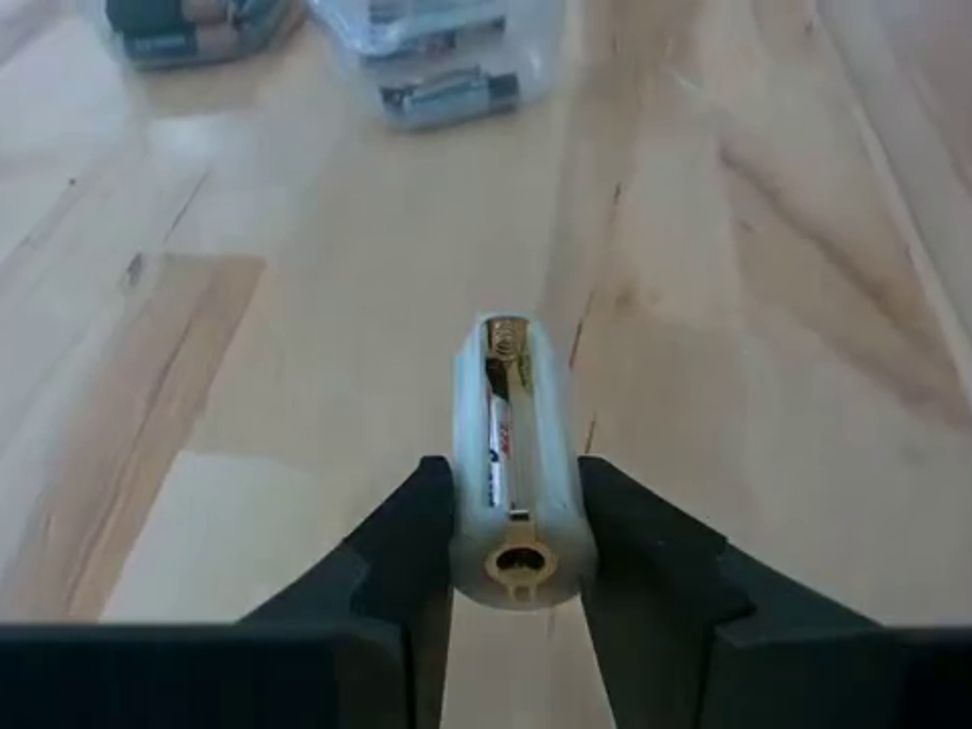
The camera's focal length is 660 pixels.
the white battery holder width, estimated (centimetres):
2
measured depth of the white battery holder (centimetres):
10
